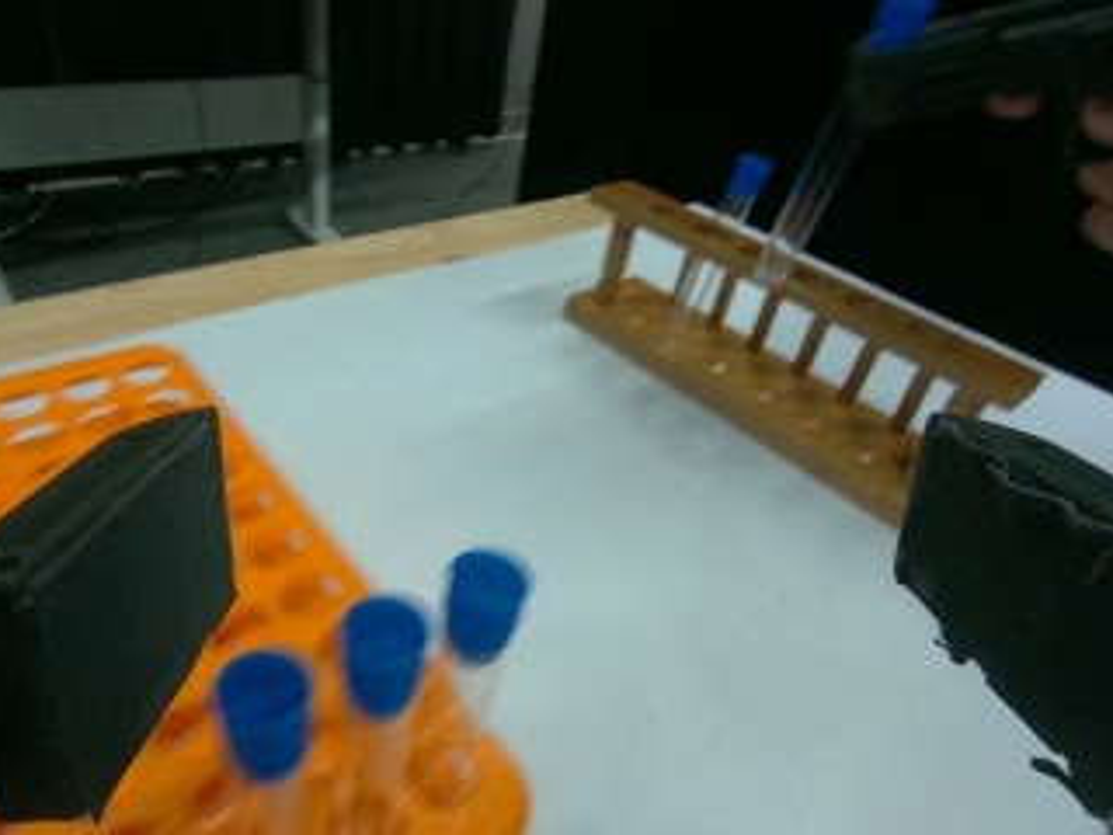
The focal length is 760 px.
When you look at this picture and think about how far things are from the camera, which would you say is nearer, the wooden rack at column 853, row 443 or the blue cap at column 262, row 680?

the blue cap

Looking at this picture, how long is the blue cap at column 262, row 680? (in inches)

about 0.8in

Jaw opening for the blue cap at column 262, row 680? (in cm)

about 1.3cm

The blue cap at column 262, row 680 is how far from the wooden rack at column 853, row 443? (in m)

about 0.346m

